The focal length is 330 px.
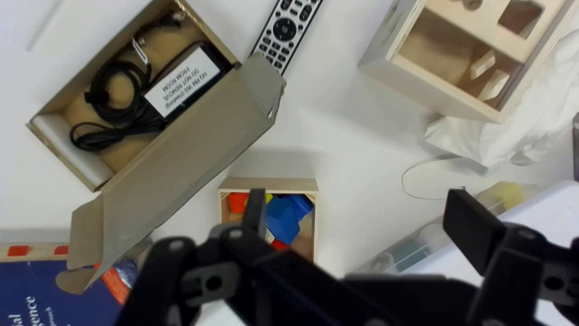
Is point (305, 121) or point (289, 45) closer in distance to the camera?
point (289, 45)

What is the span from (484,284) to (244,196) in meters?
0.39

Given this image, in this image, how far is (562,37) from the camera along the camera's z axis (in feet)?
1.31

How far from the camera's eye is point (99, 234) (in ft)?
1.21

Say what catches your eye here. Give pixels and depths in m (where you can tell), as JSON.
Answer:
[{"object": "remote control", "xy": [284, 29], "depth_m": 0.432}, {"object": "small open wooden box", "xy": [268, 184]}, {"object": "labelled black adapter", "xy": [182, 81], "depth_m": 0.419}, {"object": "cardboard box", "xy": [181, 168], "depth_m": 0.343}]

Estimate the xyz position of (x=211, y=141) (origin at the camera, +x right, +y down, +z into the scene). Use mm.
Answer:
(-82, -22, 339)

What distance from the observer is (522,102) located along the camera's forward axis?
41.8cm

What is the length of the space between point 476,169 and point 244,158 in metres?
0.34

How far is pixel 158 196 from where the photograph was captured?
1.110 ft

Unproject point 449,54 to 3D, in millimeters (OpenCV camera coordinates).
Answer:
(213, -148, 450)

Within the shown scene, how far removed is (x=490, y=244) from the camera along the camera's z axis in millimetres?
124

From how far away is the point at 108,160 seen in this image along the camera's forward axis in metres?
0.46

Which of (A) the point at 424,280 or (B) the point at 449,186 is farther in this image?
(B) the point at 449,186

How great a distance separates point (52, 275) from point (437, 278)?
51.9 cm

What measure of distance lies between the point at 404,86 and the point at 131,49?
35.6cm

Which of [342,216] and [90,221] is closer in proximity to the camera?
[90,221]

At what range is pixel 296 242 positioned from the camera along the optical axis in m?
0.51

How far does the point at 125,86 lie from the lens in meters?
0.45
